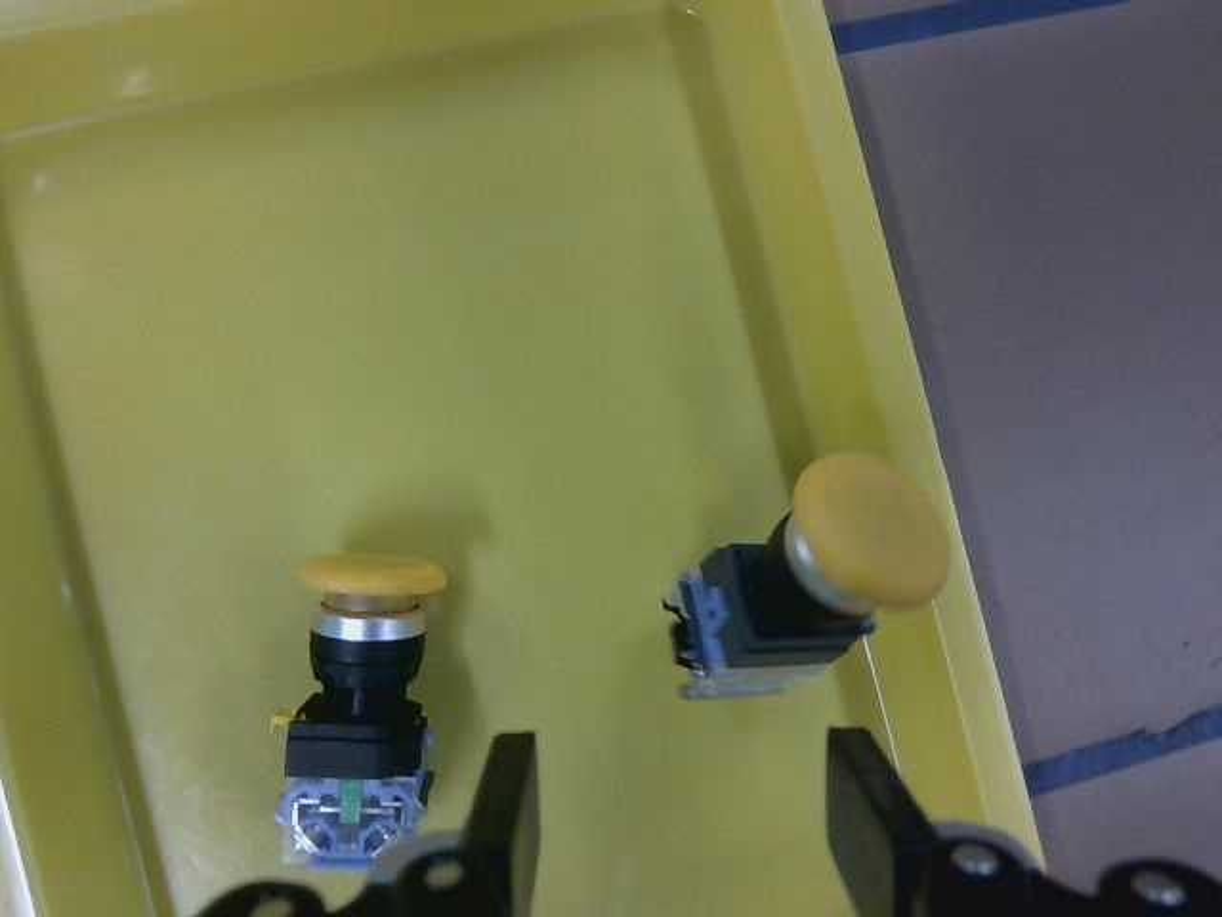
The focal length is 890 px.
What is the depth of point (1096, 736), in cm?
27.8
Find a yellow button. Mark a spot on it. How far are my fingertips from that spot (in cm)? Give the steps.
Where the fingertips would meet: pixel (680, 778), depth ≈ 16.0 cm
Yellow button: pixel (871, 530), depth ≈ 19.8 cm
Ahead = object depth − fingertip depth = 19.8 − 16.0 = 3.8 cm
Right of the fingertips ≈ 4.5 cm
Down from the fingertips ≈ -4.2 cm
Straight-line distance = √(ahead² + right² + down²) = √(3.8² + 4.5² + (-4.2)²) = 7.2 cm
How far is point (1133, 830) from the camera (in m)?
0.279
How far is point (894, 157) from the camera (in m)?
0.278
